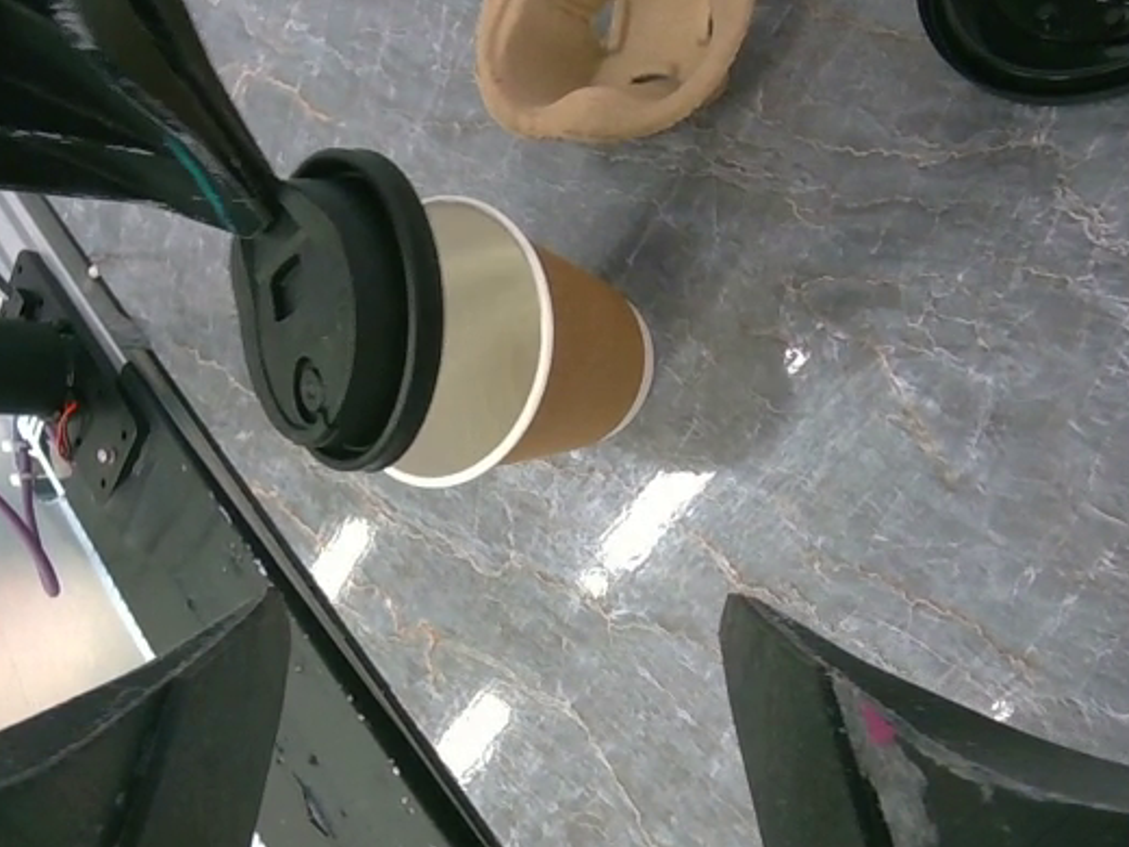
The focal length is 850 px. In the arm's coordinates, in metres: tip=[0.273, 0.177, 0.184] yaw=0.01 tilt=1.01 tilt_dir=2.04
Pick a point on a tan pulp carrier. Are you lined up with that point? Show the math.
Tan pulp carrier: at (615, 55)
Going straight down, the gripper lands at: (803, 560)
Offset right in the picture ≈ -0.066 m
Offset up in the picture ≈ 0.191 m
Picture right, in the arm's axes = (cos(yaw), sin(yaw)) = (cos(0.01), sin(0.01)) = (1.000, 0.010)
Picture up, in the arm's axes = (-sin(yaw), cos(yaw)) = (-0.010, 1.000)
Move = offset right × picture right + offset up × picture up = -0.066 × (1.000, 0.010) + 0.191 × (-0.010, 1.000) = (-0.068, 0.190) m
Goal = tip + move = (0.273, 0.177) + (-0.068, 0.190) = (0.205, 0.367) m
Distance to move = √((-0.068)² + 0.190²) = 0.202 m
Lined up (within 0.02 m)? 0.202 ≥ 0.02, so no
